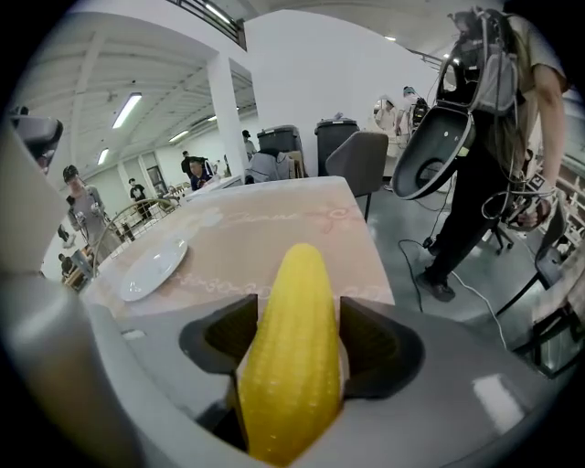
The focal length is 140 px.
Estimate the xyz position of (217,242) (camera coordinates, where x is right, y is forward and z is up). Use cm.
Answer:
(-13.6, 21.6, -2.1)

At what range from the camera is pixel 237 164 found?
177.0cm

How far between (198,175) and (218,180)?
0.744 m

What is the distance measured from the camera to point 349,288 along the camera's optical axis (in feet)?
0.392

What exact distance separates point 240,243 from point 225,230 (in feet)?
0.222

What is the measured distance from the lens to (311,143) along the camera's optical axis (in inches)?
85.67

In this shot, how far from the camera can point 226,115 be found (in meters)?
1.392

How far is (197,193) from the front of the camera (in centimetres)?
138.9

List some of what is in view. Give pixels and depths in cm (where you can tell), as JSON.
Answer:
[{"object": "plate", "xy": [153, 268]}, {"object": "table", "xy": [311, 215], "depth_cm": 24.5}, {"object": "cob", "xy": [295, 347]}]

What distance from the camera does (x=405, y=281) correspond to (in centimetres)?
75.7

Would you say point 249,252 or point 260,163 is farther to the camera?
point 260,163

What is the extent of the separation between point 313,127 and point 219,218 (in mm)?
2481

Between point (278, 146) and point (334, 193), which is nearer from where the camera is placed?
point (334, 193)

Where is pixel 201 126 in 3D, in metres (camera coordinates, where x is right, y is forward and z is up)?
(-3.415, 3.673, 3.741)

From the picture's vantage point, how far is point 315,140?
2.137 metres

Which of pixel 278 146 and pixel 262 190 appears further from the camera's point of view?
pixel 278 146

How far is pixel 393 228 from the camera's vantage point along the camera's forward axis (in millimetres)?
1231

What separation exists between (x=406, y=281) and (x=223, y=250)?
3.499ft
